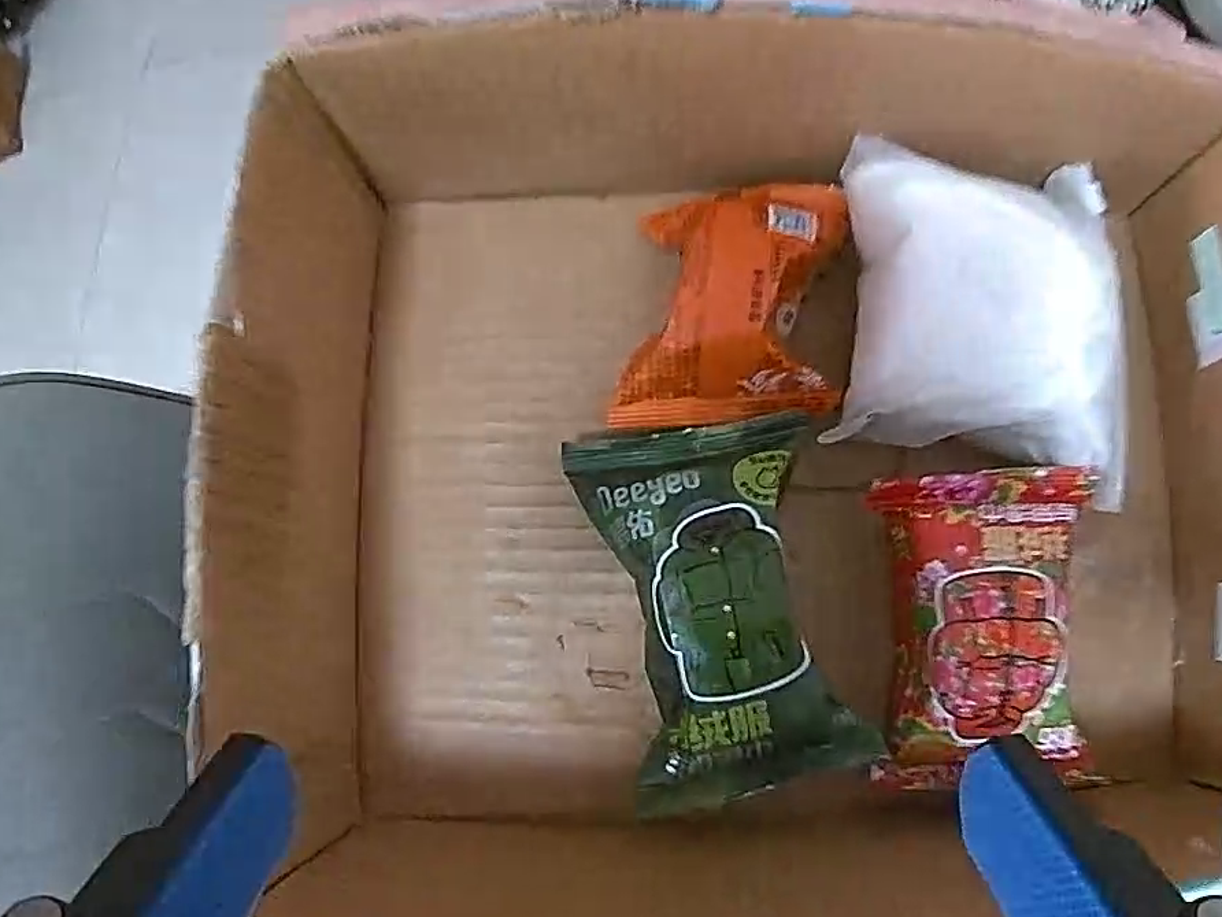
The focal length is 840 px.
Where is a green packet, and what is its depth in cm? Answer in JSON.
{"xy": [681, 509], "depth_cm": 26.3}
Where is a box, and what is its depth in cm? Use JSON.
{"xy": [445, 280], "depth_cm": 31.2}
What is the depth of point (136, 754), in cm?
31.3
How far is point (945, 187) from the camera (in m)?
0.25
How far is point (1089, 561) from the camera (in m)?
0.29
